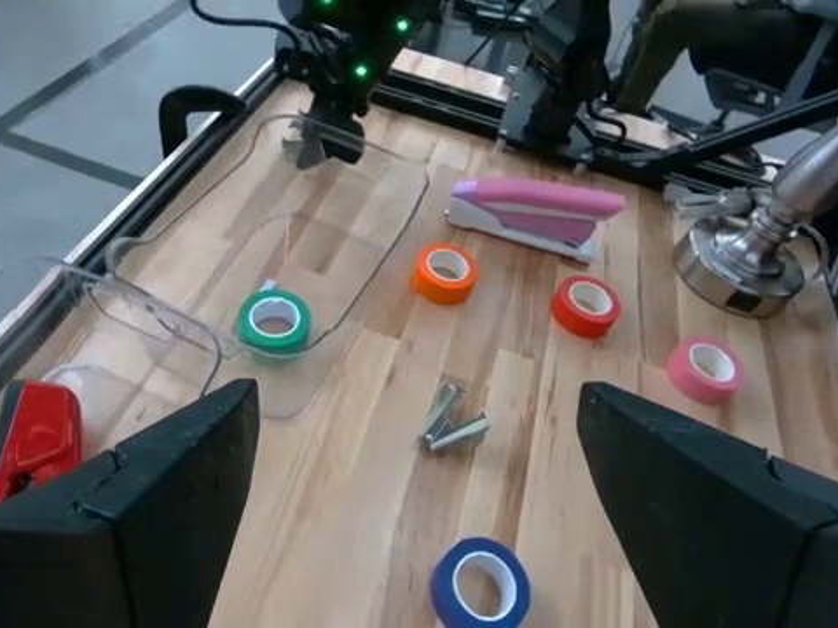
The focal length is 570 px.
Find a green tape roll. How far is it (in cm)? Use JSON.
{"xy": [271, 304], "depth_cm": 48.9}
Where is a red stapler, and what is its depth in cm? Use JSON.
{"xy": [39, 438], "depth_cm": 36.1}
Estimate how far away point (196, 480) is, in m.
0.08
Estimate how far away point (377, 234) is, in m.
0.61
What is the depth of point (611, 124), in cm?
78.7
